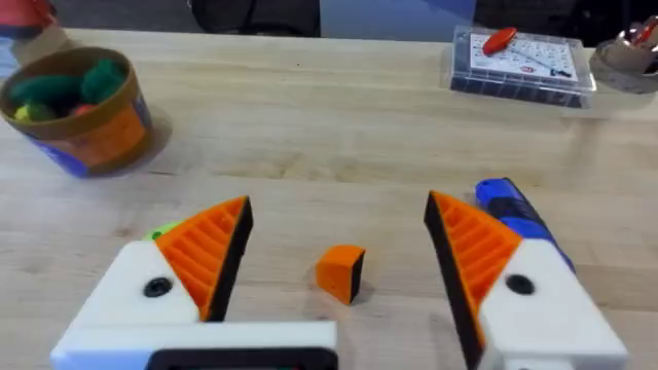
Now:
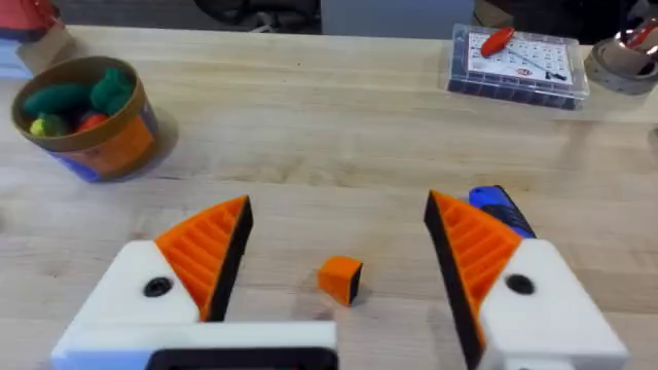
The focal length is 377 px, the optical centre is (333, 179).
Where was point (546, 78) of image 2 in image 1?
[551, 75]
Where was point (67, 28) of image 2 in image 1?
[64, 30]
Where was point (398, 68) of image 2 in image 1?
[399, 68]
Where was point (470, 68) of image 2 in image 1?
[473, 66]
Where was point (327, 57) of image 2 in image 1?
[327, 57]
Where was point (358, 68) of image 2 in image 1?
[358, 68]
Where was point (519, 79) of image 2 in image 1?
[523, 76]
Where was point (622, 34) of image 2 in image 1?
[626, 33]
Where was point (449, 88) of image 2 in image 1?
[452, 87]
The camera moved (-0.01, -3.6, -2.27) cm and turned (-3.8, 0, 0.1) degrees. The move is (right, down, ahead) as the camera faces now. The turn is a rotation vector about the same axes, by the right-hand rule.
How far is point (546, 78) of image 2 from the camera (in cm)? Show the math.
Match in image 1: (551, 75)
Lens distortion: small
Without the rotation = (551, 75) rotated by (3.8, 0, -0.1) degrees = (555, 47)
Shift in y = 47 - 78 = -31 px
Pixels from centre = 47 - 179 = -132 px
Depth = (focal length * move down - pixels from centre * move ahead) / shift = (377 * (-3.6) - (-132) * (-2.27)) / (-31) = (-1357.2 - 299.64) / (-31) = -1656.84 / (-31) = 53.4 cm
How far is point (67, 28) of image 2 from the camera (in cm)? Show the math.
Match in image 1: (64, 30)
Lens distortion: small
Without the rotation = (64, 30) rotated by (3.8, 0, -0.1) degrees = (56, 1)
Shift in y = 1 - 28 = -27 px
Pixels from centre = 1 - 179 = -178 px
Depth = (focal length * move down - pixels from centre * move ahead) / shift = (377 * (-3.6) - (-178) * (-2.27)) / (-27) = (-1357.2 - 404.06) / (-27) = -1761.26 / (-27) = 65.2 cm
